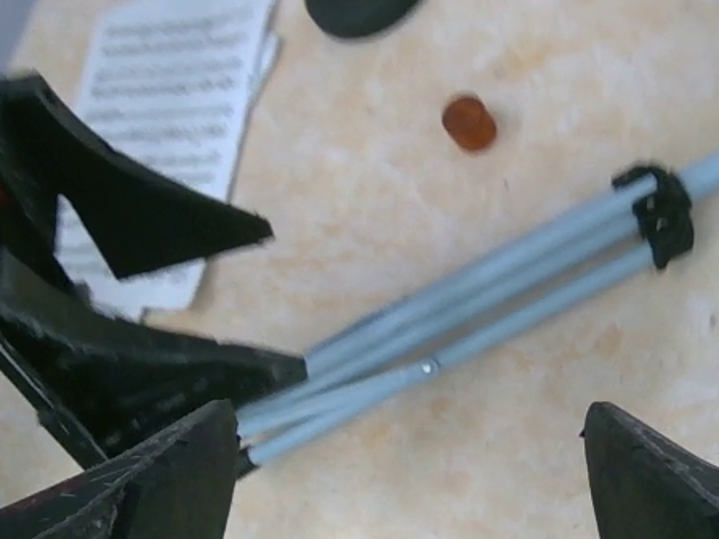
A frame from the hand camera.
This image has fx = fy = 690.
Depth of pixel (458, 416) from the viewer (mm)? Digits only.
422

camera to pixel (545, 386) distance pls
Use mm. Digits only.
401

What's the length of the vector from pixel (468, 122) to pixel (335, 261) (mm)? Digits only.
135

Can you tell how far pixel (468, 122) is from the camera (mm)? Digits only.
446

